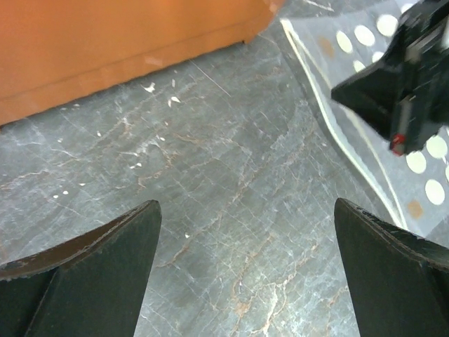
### Could you estimate how far the dotted sheet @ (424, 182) is from the fingertips of the gripper?
Options: 159 millimetres | 89 millimetres | 509 millimetres | 284 millimetres
284 millimetres

